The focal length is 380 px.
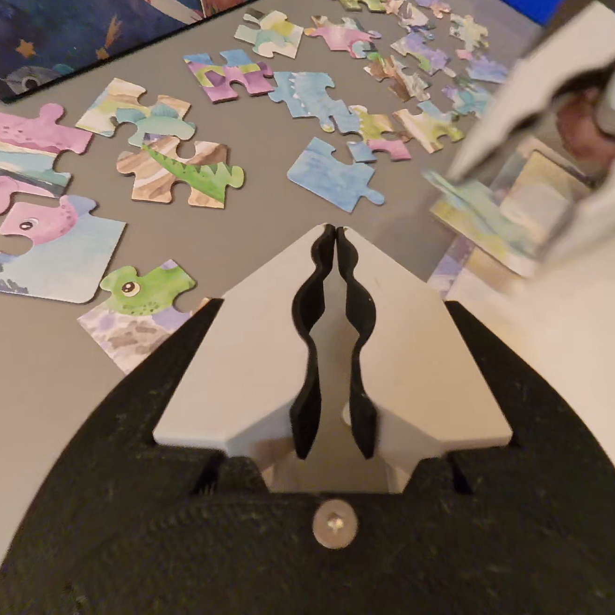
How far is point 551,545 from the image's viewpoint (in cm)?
4.9

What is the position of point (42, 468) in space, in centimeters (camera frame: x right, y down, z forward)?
(-9.1, 5.5, 15.0)

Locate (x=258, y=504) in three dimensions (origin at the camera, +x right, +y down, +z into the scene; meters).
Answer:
(-0.006, 0.027, 0.056)

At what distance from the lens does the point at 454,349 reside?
3.18 inches

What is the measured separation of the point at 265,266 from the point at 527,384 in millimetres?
72

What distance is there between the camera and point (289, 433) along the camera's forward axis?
0.07m

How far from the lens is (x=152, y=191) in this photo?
0.20 m

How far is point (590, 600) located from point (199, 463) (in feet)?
0.18

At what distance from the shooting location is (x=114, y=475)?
0.07 metres

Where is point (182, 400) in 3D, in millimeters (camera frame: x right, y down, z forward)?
(-23, 17, 76)

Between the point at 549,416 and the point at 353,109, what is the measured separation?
0.26m

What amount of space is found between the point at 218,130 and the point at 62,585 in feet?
0.75

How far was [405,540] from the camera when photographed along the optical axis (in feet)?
0.17

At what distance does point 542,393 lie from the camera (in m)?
0.07

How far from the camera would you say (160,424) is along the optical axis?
0.237 feet

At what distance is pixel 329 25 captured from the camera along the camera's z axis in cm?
30.0

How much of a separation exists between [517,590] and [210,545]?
0.124ft
